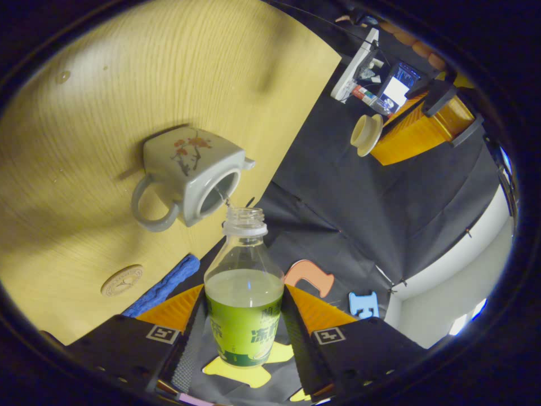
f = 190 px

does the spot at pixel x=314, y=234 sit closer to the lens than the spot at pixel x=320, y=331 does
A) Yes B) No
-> B)
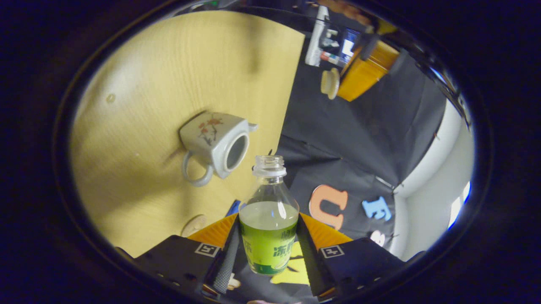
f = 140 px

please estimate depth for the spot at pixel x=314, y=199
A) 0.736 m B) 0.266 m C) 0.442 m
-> A)
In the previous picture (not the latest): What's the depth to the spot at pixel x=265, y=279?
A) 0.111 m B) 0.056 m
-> A)
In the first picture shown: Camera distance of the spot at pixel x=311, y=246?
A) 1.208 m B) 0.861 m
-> B)
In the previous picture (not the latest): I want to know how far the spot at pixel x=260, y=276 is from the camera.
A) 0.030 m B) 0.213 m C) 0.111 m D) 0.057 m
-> C)
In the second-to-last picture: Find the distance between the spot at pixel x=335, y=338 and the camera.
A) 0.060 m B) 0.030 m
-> A)
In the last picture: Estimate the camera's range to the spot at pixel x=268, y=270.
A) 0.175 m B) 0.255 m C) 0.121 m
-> C)
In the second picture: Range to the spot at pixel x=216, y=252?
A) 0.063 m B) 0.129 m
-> A)
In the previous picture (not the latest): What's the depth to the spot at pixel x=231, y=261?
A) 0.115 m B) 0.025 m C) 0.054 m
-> A)
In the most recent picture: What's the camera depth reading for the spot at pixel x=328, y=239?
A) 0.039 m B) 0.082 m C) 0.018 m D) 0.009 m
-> B)
